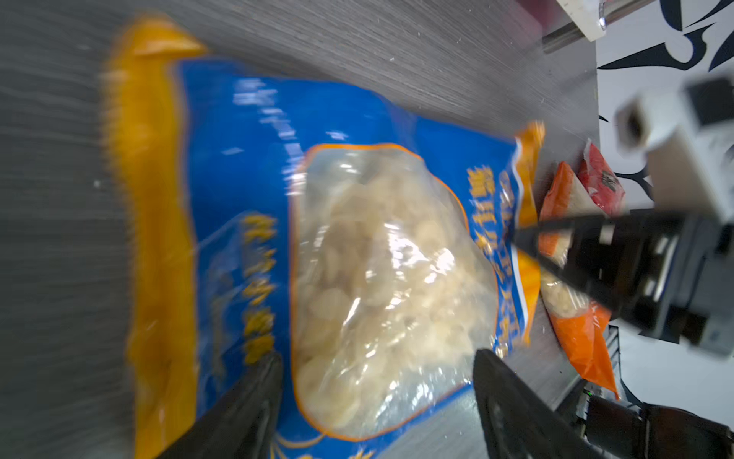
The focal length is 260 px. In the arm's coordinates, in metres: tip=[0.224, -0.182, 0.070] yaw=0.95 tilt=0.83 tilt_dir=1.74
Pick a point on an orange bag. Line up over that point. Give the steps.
Orange bag: at (579, 319)
Where the gripper would land: (351, 353)
Error right in the picture ~ 0.349 m
Error up in the picture ~ -0.049 m (measured parallel to the ground, though from here the point appears above the landing spot)
Picture right, in the arm's axes = (cos(yaw), sin(yaw)) = (cos(0.95), sin(0.95)) = (0.582, 0.813)
Picture up, in the arm's axes = (-sin(yaw), cos(yaw)) = (-0.813, 0.582)
Move = error right * picture right + error up * picture up = 0.349 * (0.582, 0.813) + (-0.049) * (-0.813, 0.582) = (0.243, 0.255) m
Target = tip + move = (0.224, -0.182) + (0.243, 0.255) = (0.467, 0.073) m
Distance to move = sqrt(0.243**2 + 0.255**2) = 0.352 m
Lined up already (within 0.02 m)? 0.352 >= 0.02, so no
